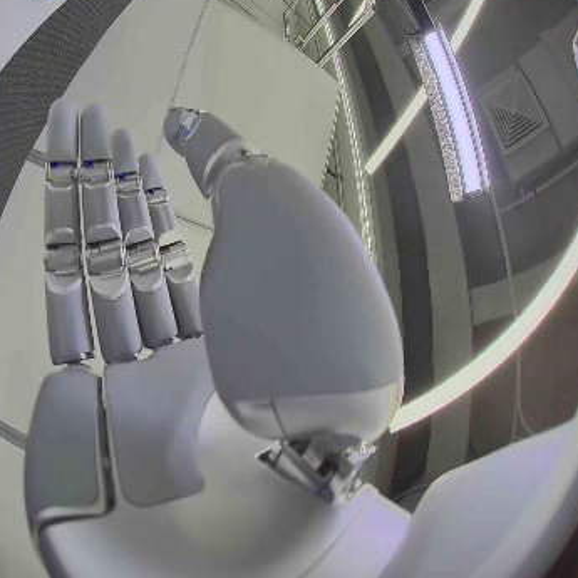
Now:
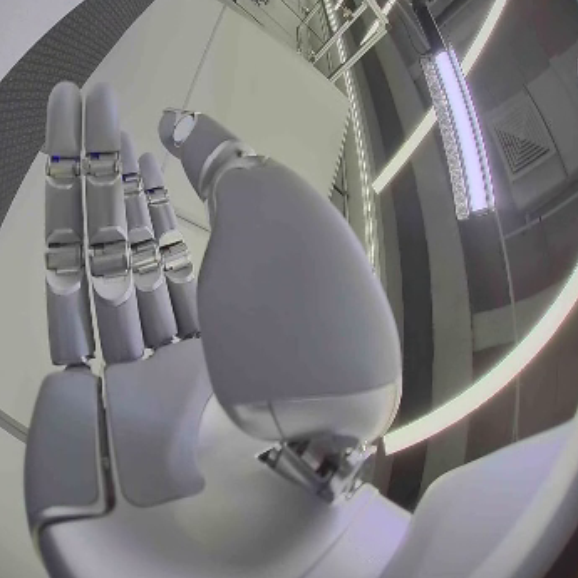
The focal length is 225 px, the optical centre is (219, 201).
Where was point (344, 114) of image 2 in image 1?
[334, 98]
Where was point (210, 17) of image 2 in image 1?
[193, 10]
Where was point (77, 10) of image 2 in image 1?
[47, 24]
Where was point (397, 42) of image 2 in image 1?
[386, 22]
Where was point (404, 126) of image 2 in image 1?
[395, 105]
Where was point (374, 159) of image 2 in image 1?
[366, 141]
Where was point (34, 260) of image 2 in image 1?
[31, 269]
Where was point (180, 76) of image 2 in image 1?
[165, 72]
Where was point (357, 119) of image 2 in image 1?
[348, 101]
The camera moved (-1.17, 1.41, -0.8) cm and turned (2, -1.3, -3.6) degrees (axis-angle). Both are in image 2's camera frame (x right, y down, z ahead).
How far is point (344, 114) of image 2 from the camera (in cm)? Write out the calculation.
Match in image 1: (334, 98)
Lens distortion: too large to triangulate
Depth ≈ 119.9 cm
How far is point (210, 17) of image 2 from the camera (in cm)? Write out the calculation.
Match in image 1: (193, 10)
Lens distortion: too large to triangulate
Depth ≈ 99.3 cm
